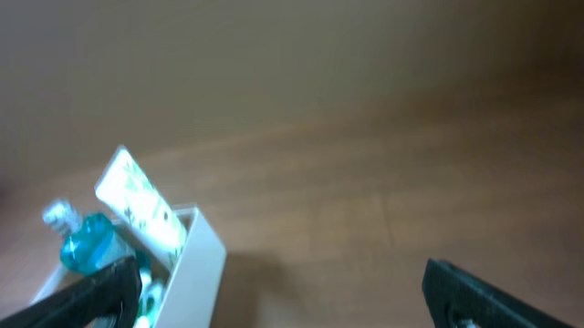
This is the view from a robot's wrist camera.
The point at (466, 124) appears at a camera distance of 53.6 cm.
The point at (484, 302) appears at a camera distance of 6.8 cm.
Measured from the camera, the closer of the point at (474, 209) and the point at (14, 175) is the point at (474, 209).
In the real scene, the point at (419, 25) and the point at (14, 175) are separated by 108.8 cm, point to point.
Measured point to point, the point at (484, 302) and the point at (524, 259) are 35.6 cm apart.
